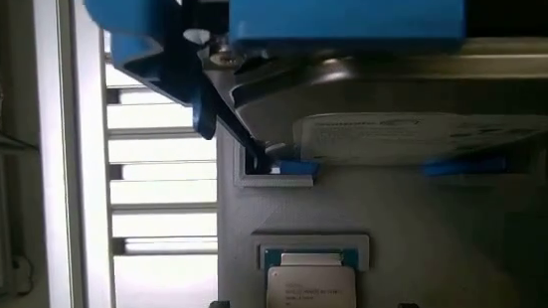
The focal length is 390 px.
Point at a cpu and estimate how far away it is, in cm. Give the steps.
Position in the image: (309, 304)
Endpoints: (266, 303), (356, 303)
Size in the image = 356 − 266 = 90 px
Physical size ≈ 4.3 cm
Depth = focal length × physical size ÷ size in the image = 390 × 4.3 ÷ 90 = 18.6 cm
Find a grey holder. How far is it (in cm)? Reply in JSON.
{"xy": [440, 254], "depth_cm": 19.5}
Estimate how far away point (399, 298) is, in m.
0.20
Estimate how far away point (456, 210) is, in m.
0.19
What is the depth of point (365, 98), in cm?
6.3
